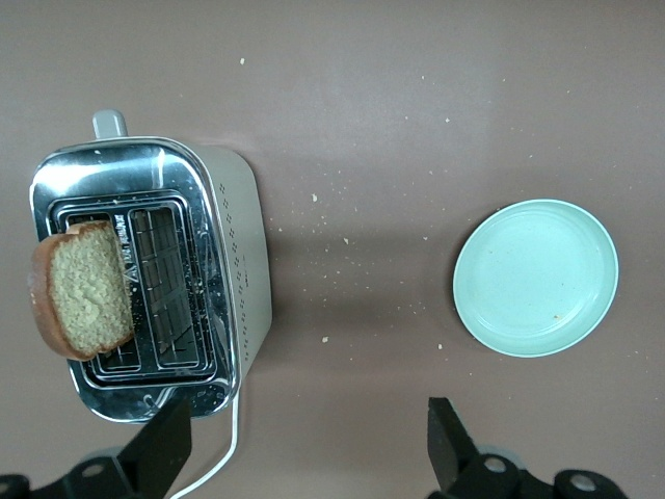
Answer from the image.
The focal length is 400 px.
<question>Tell me whether the toaster is left or right of the end effector. Tell me briefly.</question>
<answer>The toaster? left.</answer>
<question>Relative to the fingertips, is the plate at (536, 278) or the bread slice nearer? Tell me briefly.</question>
<answer>That would be the bread slice.</answer>
<question>how much further does the gripper need to advance to be level with the toaster
Tell me briefly.</question>
<answer>The toaster: 16 cm.</answer>
<question>vertical offset, wrist-cam image, gripper line to the toaster
Tell me briefly.</question>
<answer>9 cm up.</answer>
